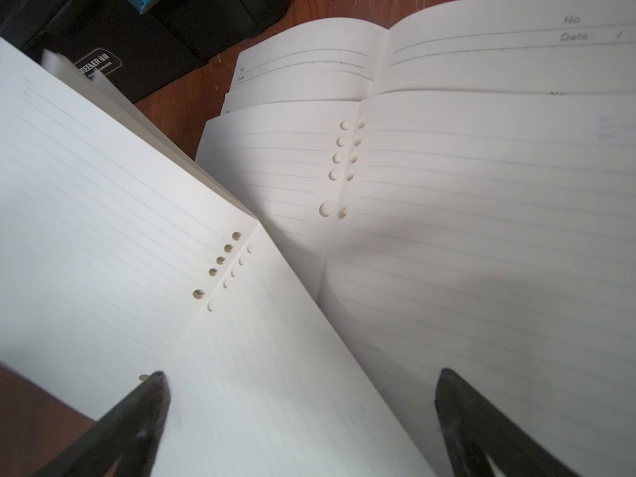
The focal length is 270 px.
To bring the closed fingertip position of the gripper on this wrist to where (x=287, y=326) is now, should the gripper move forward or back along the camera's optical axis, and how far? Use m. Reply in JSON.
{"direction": "forward", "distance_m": 0.054}

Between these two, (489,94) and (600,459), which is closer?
(600,459)

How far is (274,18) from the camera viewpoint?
211 millimetres

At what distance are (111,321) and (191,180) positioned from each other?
0.326ft

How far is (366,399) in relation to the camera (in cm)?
12.8

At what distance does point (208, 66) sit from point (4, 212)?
0.187 meters

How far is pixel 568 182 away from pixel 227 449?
0.208 meters

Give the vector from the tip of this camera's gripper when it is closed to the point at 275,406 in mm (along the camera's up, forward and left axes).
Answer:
(-34, 47, 19)

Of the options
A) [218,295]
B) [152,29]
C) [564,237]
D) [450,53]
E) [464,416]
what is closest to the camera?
[464,416]

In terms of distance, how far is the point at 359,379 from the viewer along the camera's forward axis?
0.131m

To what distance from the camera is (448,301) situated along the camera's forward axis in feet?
0.404

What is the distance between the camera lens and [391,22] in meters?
0.170

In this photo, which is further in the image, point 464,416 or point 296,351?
point 296,351

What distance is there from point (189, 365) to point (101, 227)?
3.77 inches

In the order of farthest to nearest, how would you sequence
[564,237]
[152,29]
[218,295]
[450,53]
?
[152,29], [218,295], [450,53], [564,237]

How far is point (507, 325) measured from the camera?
0.373 feet

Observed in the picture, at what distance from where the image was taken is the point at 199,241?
0.156 metres

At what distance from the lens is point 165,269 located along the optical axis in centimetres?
15.7

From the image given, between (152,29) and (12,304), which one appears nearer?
(12,304)

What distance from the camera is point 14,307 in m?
0.152

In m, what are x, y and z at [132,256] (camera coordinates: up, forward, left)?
(-0.010, 0.150, 0.108)

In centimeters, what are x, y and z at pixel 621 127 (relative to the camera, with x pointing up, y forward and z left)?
(4.1, 11.1, -11.9)

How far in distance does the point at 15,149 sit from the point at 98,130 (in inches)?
1.67

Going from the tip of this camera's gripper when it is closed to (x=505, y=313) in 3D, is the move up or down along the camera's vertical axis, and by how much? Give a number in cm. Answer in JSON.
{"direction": "up", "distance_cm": 2.0}

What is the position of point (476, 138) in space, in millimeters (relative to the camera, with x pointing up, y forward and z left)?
(44, 130, -74)

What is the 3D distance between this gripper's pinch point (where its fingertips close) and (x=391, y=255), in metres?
0.071

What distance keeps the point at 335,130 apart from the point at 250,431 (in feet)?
0.551
